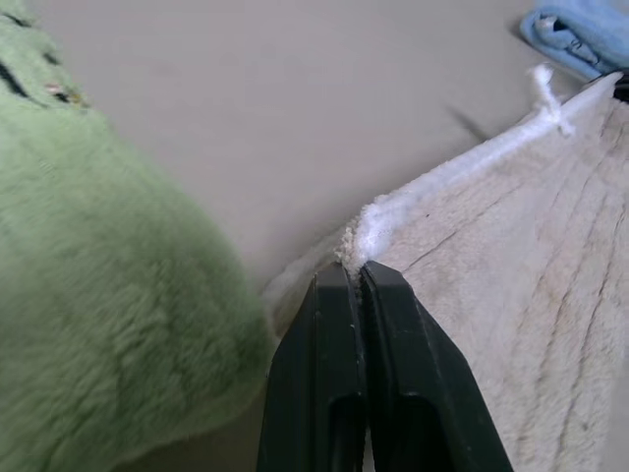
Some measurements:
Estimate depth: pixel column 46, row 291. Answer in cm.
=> Roughly 7.1 cm
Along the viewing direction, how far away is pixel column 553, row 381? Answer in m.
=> Roughly 0.120 m
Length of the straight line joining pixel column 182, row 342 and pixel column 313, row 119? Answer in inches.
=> Roughly 6.4 in
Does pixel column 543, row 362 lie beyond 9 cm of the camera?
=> Yes
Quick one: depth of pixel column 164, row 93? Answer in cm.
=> Roughly 18.5 cm
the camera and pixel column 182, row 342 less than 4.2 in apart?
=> Yes
